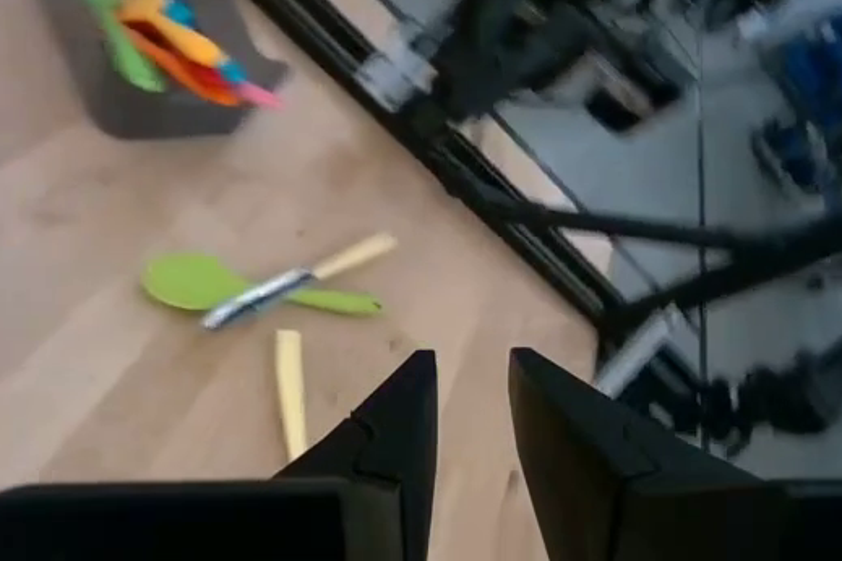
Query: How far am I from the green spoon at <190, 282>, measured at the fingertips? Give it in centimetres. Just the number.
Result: 31.7
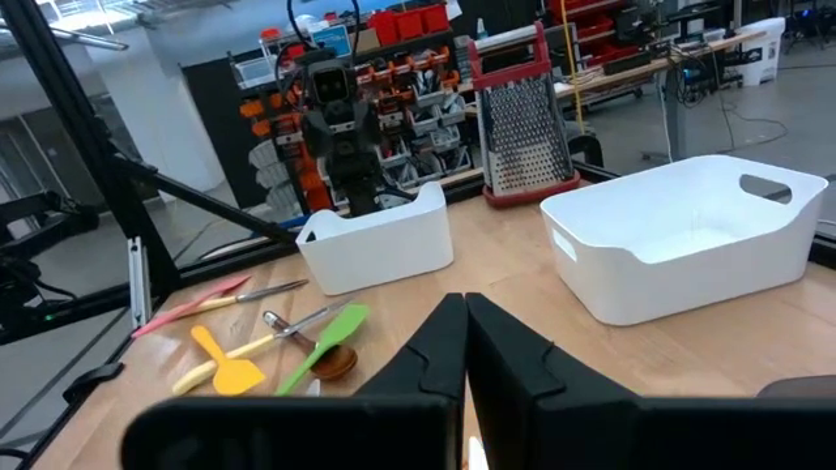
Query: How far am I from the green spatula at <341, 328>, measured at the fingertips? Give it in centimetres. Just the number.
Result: 35.0
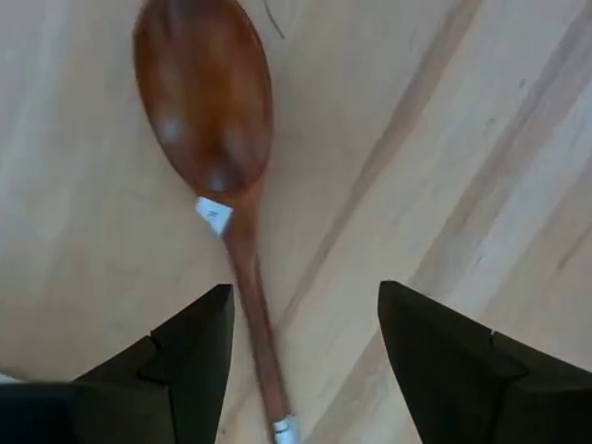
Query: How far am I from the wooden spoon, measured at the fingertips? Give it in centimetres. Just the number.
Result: 7.2
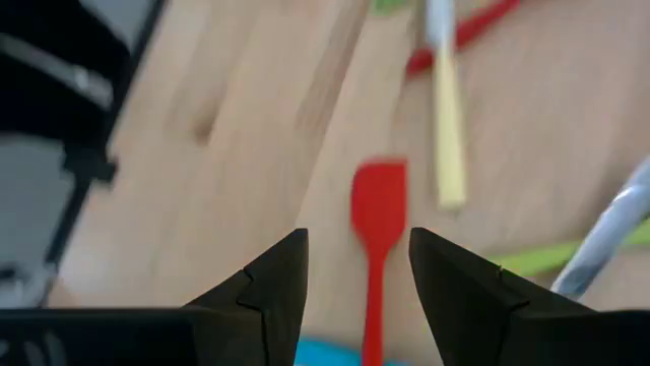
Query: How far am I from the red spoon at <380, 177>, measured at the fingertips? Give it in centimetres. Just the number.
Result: 13.3
